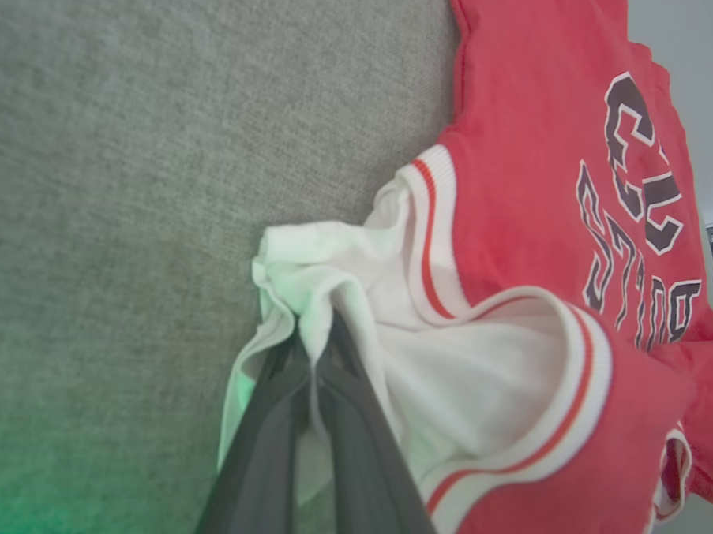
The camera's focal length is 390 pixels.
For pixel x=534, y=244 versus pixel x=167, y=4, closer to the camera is pixel x=167, y=4.
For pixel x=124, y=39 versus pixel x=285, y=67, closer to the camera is pixel x=124, y=39.
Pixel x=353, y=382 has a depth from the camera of 0.074 m.
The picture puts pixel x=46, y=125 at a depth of 0.059 m.
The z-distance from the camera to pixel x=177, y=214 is 0.072 m.
